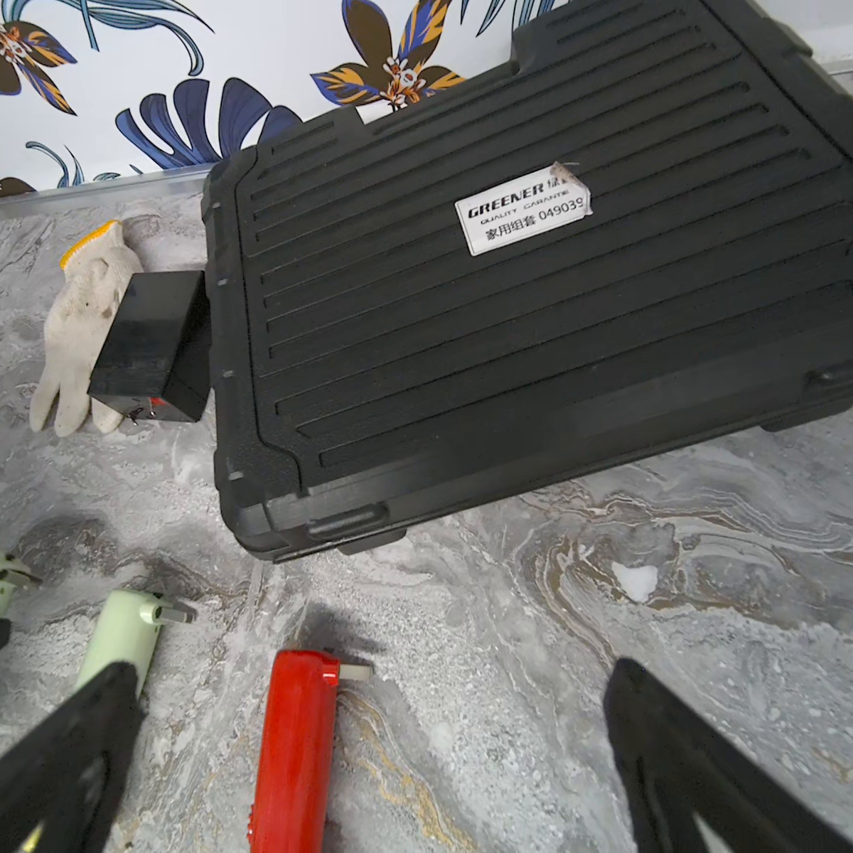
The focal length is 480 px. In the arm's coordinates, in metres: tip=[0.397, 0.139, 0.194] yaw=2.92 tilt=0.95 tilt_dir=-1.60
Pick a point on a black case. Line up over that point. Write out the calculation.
Black case: pixel (564, 317)
Spot straight below the gripper: (463, 678)
Error right in the image ≈ 0.067 m
Error up in the image ≈ 0.147 m
Image right, in the arm's axes = (cos(yaw), sin(yaw)) = (cos(2.92), sin(2.92)) = (-0.976, 0.220)
Image up, in the arm's axes = (-sin(yaw), cos(yaw)) = (-0.220, -0.976)
Move = error right · image right + error up · image up = 0.067 · (-0.976, 0.220) + 0.147 · (-0.220, -0.976) = (-0.098, -0.129) m
New position = tip + move = (0.397, 0.139) + (-0.098, -0.129) = (0.299, 0.010) m
Distance to move = √((-0.098)² + (-0.129)²) = 0.162 m
Lined up to begin with (within 0.02 m)? 0.162 ≥ 0.02, so no
